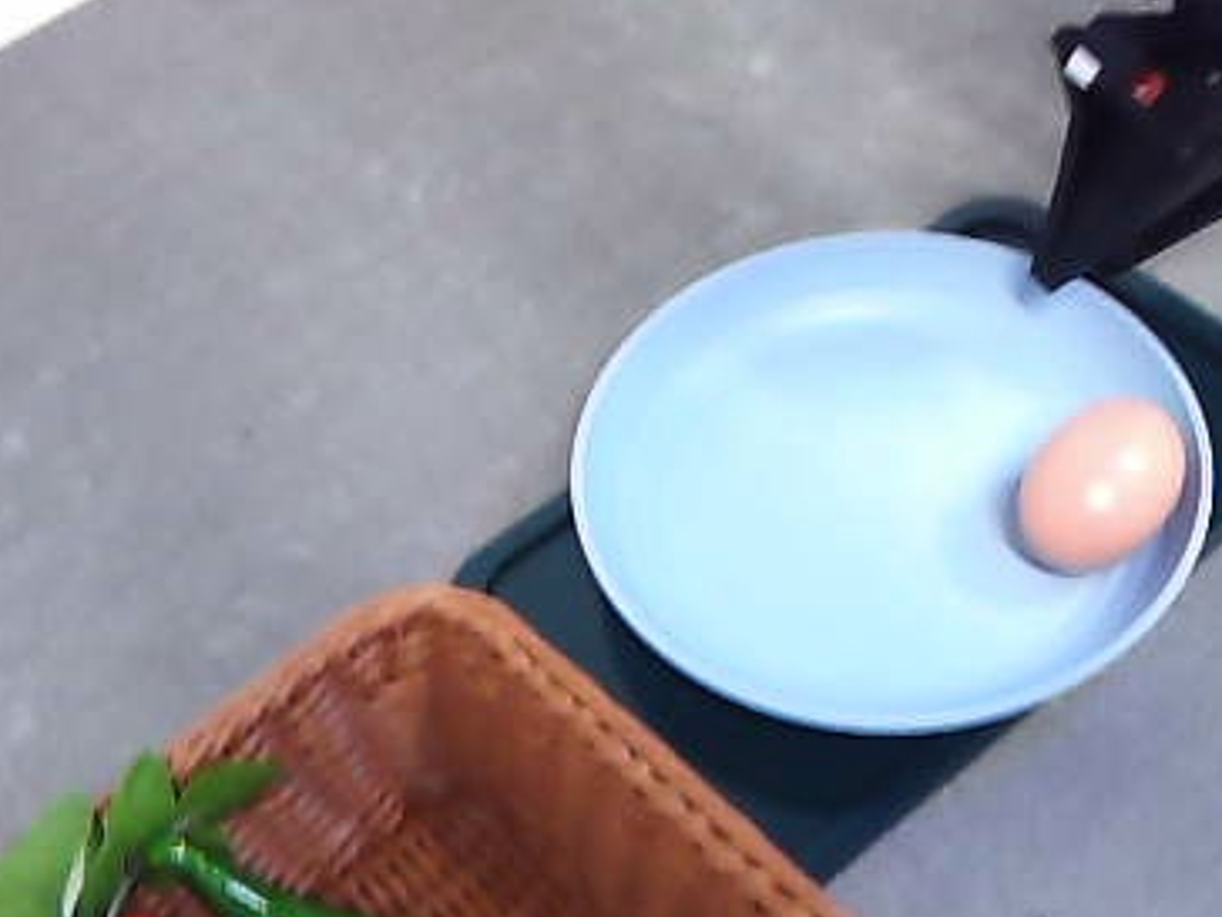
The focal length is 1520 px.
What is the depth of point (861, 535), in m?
0.510
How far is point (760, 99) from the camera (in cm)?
64.9
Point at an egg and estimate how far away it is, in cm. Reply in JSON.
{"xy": [1102, 478], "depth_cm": 47.4}
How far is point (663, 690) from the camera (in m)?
0.485
